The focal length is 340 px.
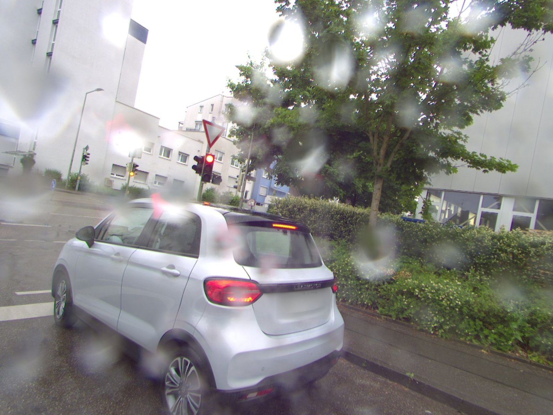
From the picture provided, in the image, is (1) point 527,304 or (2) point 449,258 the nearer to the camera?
(1) point 527,304

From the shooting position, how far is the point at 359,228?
900 centimetres

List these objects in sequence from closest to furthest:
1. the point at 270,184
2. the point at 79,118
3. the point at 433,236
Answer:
the point at 433,236 → the point at 79,118 → the point at 270,184

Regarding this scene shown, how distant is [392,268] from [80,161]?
33.1 metres

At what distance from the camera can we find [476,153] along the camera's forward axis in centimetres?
708

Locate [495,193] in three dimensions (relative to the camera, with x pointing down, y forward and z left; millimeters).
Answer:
(-583, 14806, -9533)

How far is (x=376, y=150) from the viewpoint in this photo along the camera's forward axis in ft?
26.1

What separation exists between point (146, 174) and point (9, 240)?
103 feet

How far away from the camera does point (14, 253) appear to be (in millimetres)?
7262

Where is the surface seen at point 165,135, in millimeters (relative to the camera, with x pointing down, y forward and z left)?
(-8051, 40012, 12874)

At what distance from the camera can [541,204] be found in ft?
45.1

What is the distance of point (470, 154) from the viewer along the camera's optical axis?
7.04m

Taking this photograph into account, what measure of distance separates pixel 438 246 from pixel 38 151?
32794 millimetres

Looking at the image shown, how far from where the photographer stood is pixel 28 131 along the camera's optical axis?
30.7 m

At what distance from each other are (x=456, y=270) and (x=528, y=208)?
12776 millimetres

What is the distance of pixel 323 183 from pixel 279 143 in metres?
3.02

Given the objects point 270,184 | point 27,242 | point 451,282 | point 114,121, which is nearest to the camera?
point 451,282

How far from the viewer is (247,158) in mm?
16975

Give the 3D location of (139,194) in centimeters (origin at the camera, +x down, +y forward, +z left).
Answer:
(-119, 3406, 1366)

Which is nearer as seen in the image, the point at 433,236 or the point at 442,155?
the point at 433,236

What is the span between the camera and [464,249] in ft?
23.0

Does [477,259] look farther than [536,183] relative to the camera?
No

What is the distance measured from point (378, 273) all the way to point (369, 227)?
1830mm
